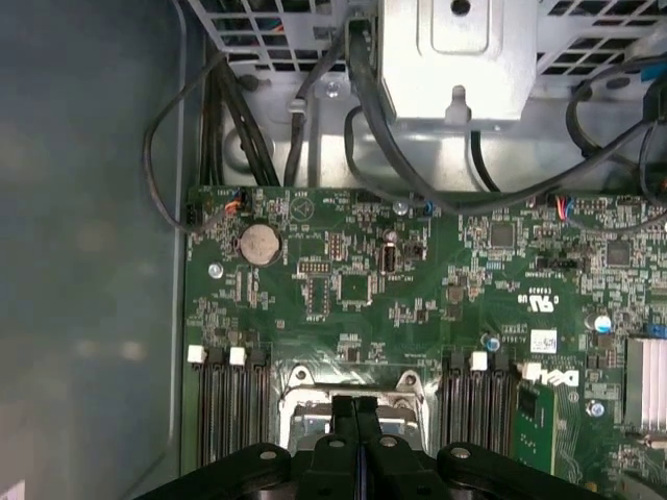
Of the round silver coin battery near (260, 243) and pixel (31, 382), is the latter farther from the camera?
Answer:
Nope
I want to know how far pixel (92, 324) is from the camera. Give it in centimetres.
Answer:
Roughly 14.4 centimetres from the viewpoint.
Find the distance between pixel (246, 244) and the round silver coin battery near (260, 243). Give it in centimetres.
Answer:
I get 0.7 centimetres.
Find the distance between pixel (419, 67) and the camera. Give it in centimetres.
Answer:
Around 13.0 centimetres.
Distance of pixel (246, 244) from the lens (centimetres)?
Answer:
20.9 centimetres or so.
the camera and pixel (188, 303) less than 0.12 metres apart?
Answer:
Nope
